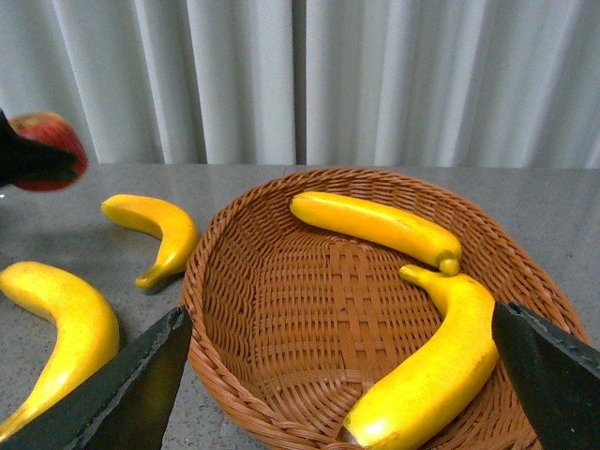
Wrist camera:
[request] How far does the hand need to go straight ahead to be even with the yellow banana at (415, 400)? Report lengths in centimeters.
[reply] Around 4.8 centimeters to go.
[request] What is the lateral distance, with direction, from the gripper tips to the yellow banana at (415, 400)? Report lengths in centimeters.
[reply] About 5.2 centimeters to the right.
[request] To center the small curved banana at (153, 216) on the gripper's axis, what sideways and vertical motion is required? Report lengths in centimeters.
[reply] Move the gripper 17.0 centimeters to the left and 12.1 centimeters down.
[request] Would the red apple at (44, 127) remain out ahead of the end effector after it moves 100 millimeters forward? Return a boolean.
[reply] True
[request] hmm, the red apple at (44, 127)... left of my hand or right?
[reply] The red apple at (44, 127)? left.
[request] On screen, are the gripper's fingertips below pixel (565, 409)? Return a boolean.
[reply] False.
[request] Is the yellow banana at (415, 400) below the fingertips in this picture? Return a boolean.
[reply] True.
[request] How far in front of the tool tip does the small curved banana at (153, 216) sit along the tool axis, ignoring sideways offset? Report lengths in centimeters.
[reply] About 28.3 centimeters along the axis.
